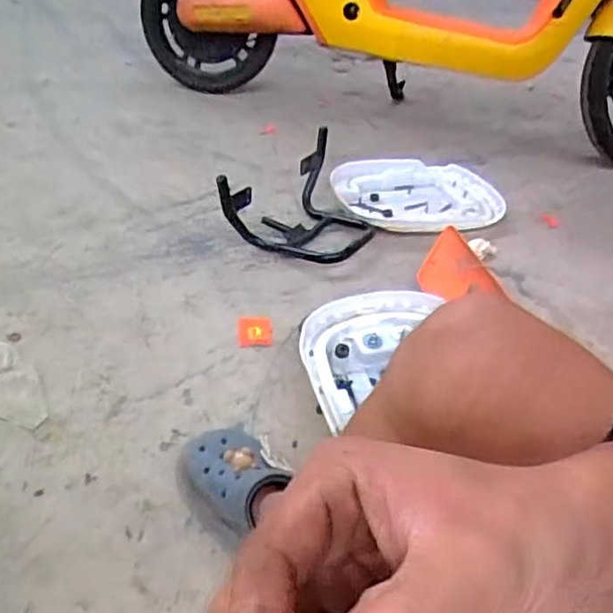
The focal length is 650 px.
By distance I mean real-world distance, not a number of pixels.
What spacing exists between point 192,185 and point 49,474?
776mm

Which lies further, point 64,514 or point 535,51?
point 535,51

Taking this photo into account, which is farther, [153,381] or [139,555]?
[153,381]

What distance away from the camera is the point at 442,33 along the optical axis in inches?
60.81

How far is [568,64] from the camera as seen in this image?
240.6 cm

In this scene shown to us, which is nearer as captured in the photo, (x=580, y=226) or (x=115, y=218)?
(x=115, y=218)

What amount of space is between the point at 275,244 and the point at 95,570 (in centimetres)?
66.7

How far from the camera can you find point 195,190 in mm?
1389

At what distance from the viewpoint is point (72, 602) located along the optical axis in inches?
25.86

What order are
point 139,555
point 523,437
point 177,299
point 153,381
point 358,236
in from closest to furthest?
point 523,437 → point 139,555 → point 153,381 → point 177,299 → point 358,236

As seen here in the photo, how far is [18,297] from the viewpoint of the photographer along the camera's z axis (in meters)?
1.02

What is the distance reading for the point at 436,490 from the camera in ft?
0.59

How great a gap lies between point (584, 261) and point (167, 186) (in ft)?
2.79

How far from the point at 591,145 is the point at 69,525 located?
1503 mm

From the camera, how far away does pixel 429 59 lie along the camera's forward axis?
1673mm

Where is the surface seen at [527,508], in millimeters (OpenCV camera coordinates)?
(59, 54, 176)

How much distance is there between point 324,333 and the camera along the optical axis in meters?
0.91

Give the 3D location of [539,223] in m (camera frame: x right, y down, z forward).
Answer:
(0.492, -0.175, 1.374)

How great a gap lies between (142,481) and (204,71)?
1.32 meters

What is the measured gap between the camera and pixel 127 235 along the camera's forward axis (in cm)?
120.2

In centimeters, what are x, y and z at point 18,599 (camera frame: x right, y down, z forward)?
(-28.5, 29.1, 65.2)

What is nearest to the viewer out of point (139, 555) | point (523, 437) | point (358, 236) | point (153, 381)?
point (523, 437)

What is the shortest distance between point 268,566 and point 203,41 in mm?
1744
